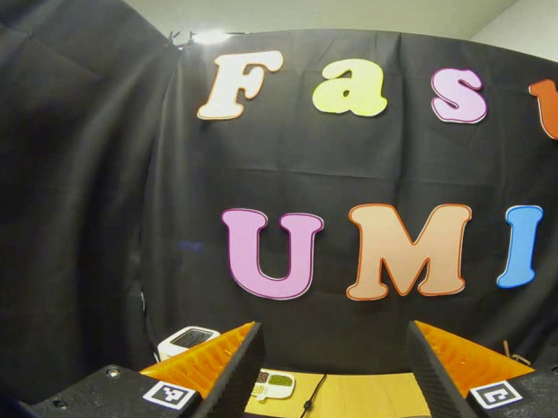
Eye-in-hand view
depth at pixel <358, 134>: 80 cm.
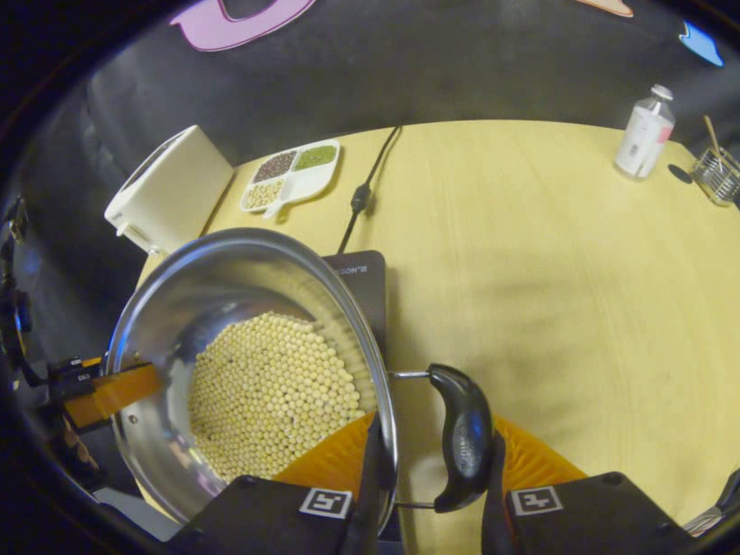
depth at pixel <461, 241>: 26 cm.
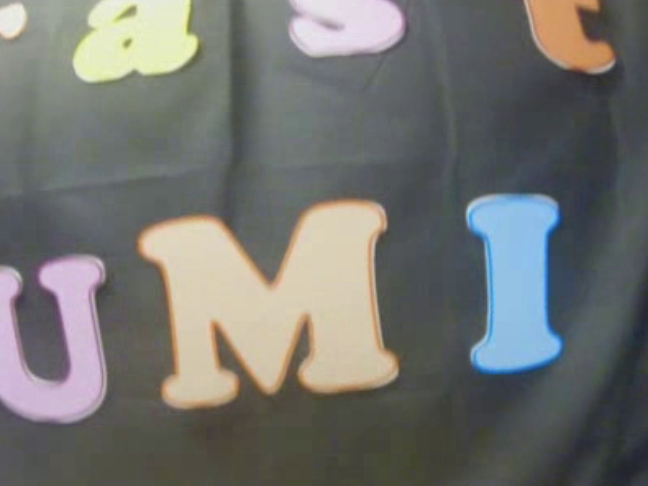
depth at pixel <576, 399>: 78 cm.
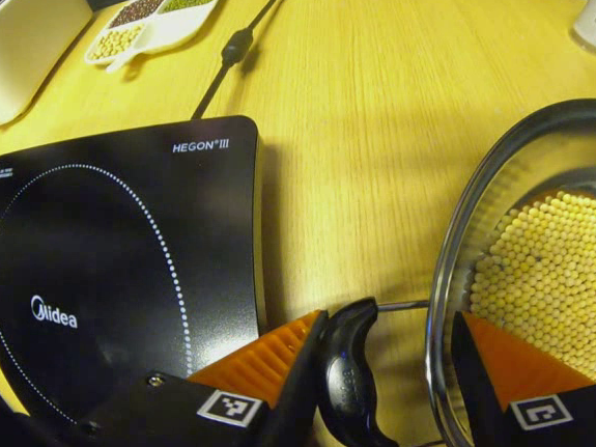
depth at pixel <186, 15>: 27 cm.
